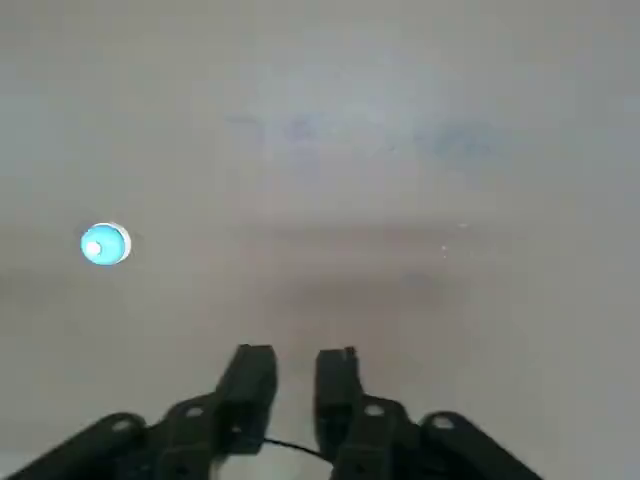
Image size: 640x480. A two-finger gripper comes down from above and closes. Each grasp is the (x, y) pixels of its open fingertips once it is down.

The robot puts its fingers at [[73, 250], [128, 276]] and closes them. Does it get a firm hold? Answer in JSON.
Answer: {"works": false, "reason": "slips"}

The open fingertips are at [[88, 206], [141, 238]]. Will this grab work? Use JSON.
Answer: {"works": false, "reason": "slips"}

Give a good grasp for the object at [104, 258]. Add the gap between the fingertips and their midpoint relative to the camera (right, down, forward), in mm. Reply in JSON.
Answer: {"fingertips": [[97, 217], [122, 267]], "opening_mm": 80, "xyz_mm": [-313, -2, 564]}

